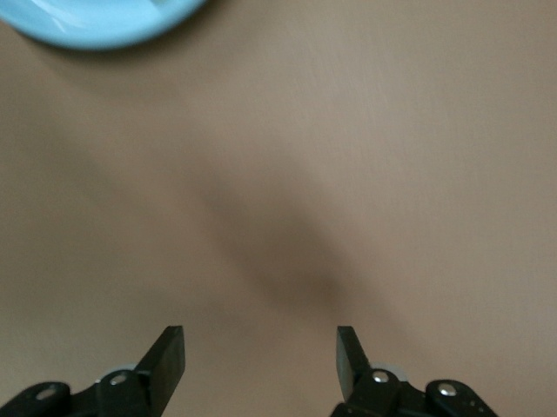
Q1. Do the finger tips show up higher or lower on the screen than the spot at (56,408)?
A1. The finger tips are higher in the photo.

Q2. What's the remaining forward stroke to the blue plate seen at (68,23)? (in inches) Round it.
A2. 2 inches or so.

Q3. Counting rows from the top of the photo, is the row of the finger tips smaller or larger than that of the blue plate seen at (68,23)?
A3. The row number is larger for the finger tips.

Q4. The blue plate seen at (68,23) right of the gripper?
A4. No.

